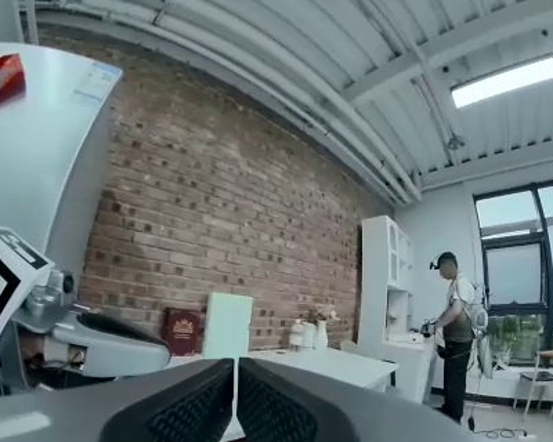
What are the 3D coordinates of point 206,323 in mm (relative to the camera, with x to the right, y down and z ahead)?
(-331, 501, 891)

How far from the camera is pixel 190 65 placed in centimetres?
126.2

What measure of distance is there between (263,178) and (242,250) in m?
0.53

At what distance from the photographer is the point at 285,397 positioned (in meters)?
0.06

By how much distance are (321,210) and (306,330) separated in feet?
3.21

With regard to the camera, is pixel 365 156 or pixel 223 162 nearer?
pixel 223 162

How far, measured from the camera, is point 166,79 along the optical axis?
111.1cm

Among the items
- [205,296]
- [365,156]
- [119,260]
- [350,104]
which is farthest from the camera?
[365,156]

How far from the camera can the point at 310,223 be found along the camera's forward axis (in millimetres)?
1654

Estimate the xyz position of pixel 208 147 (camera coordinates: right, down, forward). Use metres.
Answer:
(-0.391, -0.452, 1.189)

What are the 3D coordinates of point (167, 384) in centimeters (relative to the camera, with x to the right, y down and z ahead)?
(-3.9, 6.2, 5.6)

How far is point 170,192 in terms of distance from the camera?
97.2 centimetres

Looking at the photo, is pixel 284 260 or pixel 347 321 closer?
pixel 284 260

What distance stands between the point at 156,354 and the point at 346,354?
57.11 inches

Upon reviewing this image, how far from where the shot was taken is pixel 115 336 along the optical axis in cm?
11.2

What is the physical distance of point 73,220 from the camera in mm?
354

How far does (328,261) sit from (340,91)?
1543mm

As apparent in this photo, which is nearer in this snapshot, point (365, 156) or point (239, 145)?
point (239, 145)

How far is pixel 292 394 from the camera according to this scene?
6.2 centimetres

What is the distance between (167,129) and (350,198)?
180.7 cm

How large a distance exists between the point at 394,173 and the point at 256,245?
7.276 feet

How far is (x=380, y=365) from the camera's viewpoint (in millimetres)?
979

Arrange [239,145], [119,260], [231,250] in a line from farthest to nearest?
[239,145], [231,250], [119,260]
